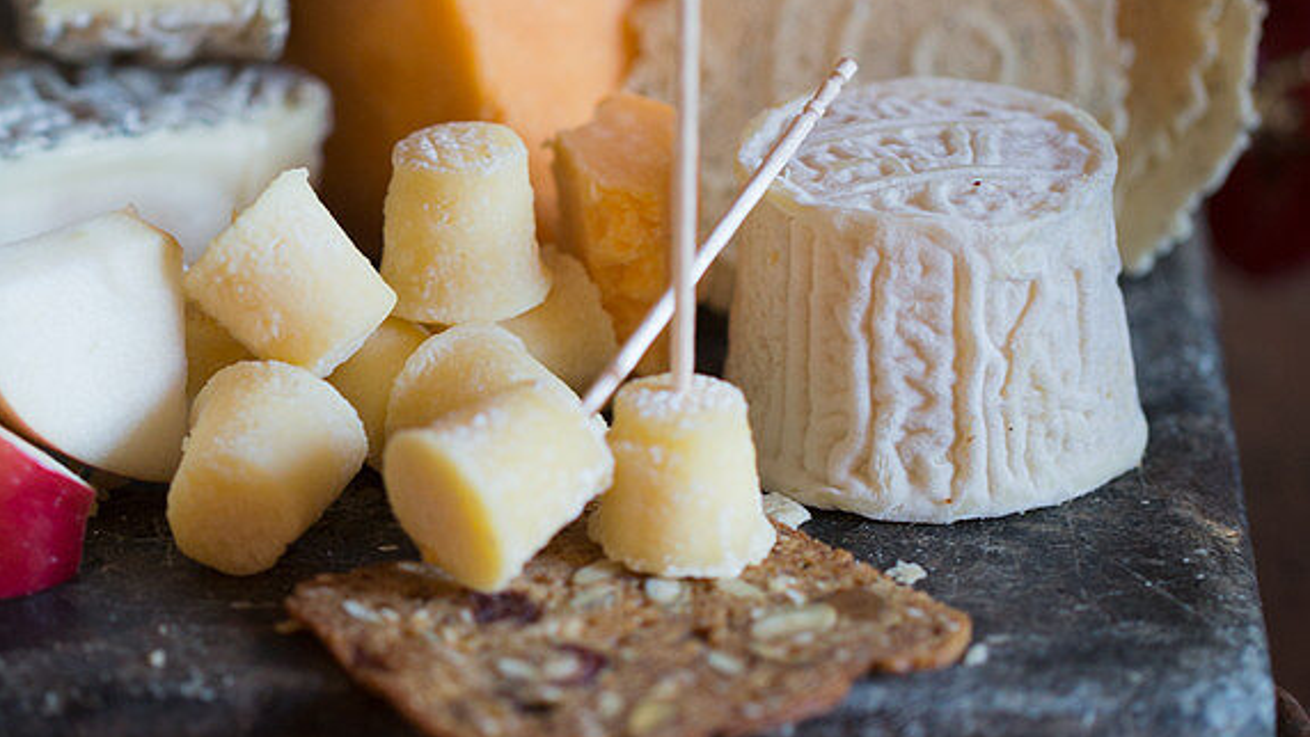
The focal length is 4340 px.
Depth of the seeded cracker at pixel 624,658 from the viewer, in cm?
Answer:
47.5 cm
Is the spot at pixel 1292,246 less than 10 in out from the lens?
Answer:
No
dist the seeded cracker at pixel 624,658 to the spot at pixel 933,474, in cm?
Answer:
5.2 cm
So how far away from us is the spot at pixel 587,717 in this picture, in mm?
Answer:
465 mm
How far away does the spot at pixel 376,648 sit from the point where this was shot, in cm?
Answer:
47.7 cm
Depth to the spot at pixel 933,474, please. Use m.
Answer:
0.506 m
